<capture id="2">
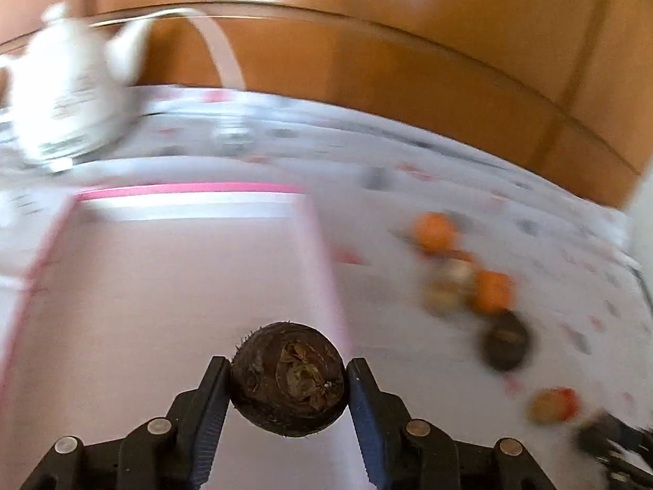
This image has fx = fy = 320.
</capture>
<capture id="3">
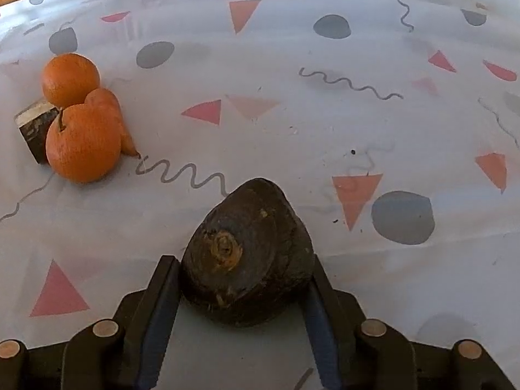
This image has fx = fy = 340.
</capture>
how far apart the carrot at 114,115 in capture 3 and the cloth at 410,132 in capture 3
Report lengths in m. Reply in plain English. Close to 0.158 metres.
